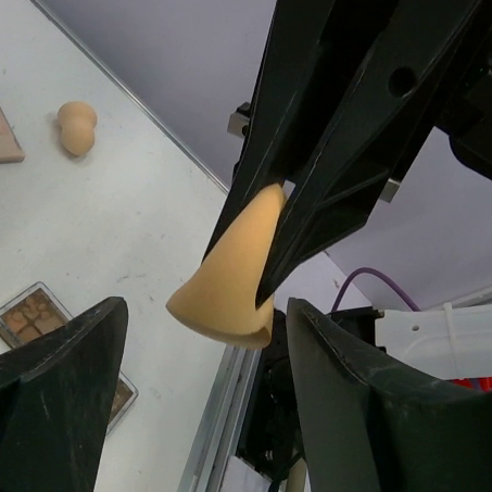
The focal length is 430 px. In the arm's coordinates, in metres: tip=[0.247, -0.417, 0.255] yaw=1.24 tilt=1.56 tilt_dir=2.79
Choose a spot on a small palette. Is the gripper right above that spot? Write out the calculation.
Small palette: pixel (34, 314)
Where the gripper would land: (204, 307)
Gap right in the picture: about 0.004 m
Gap up in the picture: about 0.096 m
Picture right, in the arm's axes = (cos(yaw), sin(yaw)) = (cos(1.24), sin(1.24)) = (0.325, 0.946)
Picture up, in the arm's axes = (-sin(yaw), cos(yaw)) = (-0.946, 0.325)
Move = gap right * picture right + gap up * picture up = 0.004 * (0.325, 0.946) + 0.096 * (-0.946, 0.325) = (-0.090, 0.035) m
New position = tip + move = (0.247, -0.417) + (-0.090, 0.035) = (0.157, -0.382) m
Length of the move = sqrt((-0.090)^2 + 0.035^2) = 0.097 m
Lined up (within 0.02 m)? 0.097 >= 0.02, so no
